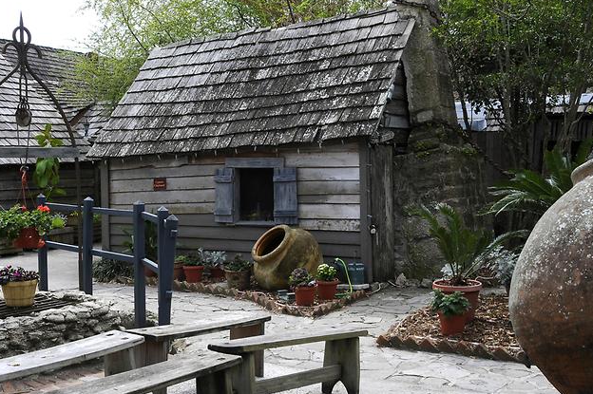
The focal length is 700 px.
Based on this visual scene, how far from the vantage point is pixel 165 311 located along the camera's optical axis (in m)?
6.69

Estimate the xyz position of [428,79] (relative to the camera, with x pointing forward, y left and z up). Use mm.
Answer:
(10755, -1982, 1781)

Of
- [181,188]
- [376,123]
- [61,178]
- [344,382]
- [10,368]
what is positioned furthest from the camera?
[61,178]

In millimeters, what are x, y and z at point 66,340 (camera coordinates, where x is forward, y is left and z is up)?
(6192, 2088, -1301)

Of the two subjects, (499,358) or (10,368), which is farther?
(499,358)

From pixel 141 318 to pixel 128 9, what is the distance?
46.9ft

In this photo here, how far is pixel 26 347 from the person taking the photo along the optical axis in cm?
589

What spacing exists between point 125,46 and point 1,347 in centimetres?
1434

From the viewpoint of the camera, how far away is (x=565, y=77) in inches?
397

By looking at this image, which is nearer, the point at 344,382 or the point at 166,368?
the point at 166,368

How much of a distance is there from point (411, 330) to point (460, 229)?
1470mm

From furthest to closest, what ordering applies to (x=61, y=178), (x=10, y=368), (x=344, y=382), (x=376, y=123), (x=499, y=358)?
(x=61, y=178) → (x=376, y=123) → (x=499, y=358) → (x=344, y=382) → (x=10, y=368)

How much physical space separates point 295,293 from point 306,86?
3561 mm

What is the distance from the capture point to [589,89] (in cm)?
1247

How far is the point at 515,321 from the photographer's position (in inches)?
132

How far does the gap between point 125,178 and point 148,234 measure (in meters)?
1.54

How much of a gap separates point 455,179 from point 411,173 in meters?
0.67

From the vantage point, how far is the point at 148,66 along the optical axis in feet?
45.7

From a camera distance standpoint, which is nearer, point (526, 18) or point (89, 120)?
point (526, 18)

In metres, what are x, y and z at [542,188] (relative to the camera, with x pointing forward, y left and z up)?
(7.67, -2.62, 0.09)

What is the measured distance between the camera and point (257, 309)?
8.99m

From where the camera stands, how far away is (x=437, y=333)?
7057 millimetres

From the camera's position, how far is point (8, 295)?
20.6 feet
